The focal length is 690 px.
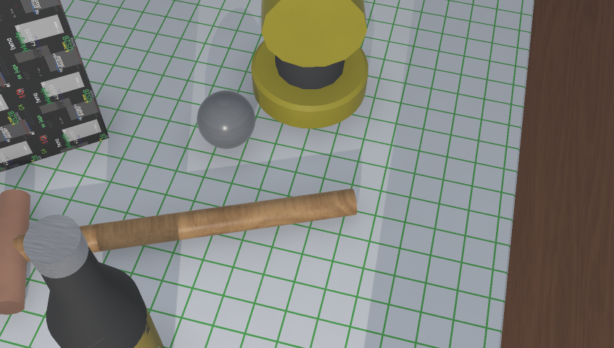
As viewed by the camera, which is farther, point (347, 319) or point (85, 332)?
point (347, 319)

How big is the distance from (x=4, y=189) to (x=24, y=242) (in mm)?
321

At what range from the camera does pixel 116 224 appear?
60.9cm

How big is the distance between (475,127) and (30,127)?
434 mm

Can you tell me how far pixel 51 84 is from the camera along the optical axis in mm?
606

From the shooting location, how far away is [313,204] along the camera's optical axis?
624 millimetres

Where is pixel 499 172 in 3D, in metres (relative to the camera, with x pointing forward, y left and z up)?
(0.677, -0.189, 0.002)

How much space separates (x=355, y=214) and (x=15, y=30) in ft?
1.073

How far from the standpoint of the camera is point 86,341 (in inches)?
16.62

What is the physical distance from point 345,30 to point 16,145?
32.5 centimetres

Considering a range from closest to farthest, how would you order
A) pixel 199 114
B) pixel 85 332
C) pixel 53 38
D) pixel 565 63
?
pixel 85 332 < pixel 53 38 < pixel 199 114 < pixel 565 63

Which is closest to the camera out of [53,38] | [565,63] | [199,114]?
[53,38]

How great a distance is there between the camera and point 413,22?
2.596 feet

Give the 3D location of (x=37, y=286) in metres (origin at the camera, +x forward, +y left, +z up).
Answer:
(0.602, 0.235, -0.098)

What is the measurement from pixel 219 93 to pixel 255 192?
0.101 m

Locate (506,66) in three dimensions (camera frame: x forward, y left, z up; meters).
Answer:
(0.756, -0.219, 0.118)

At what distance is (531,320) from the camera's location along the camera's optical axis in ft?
4.057

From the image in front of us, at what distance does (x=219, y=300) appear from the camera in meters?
0.597

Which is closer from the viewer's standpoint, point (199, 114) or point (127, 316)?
point (127, 316)

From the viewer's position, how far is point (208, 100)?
0.654m

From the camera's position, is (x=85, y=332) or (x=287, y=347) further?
(x=287, y=347)

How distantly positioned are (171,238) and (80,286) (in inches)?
8.84

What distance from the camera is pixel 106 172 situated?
2.193ft
